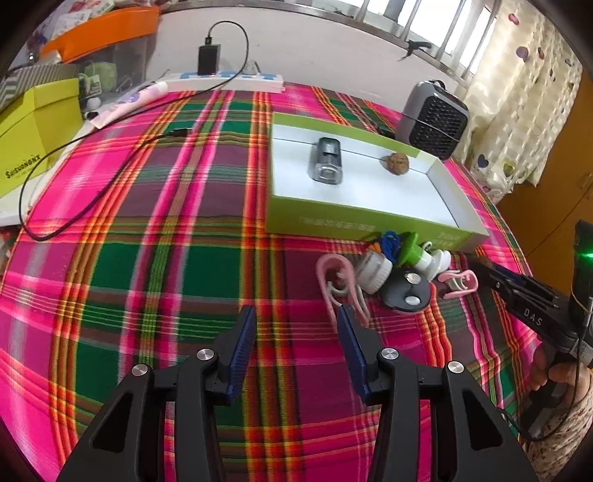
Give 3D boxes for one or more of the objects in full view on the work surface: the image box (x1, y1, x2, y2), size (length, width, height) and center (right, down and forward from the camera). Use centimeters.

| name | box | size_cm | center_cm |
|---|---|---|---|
| white plastic cap | [355, 249, 392, 294] | [2.2, 2.1, 2.6] | [4.7, 2.4, 14.6] |

